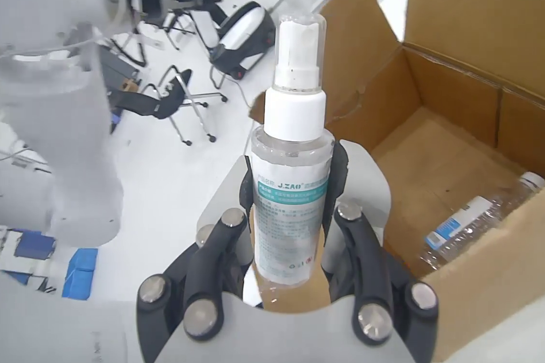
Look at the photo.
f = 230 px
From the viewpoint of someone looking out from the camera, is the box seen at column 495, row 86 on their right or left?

right

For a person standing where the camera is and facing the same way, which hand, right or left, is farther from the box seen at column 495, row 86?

left

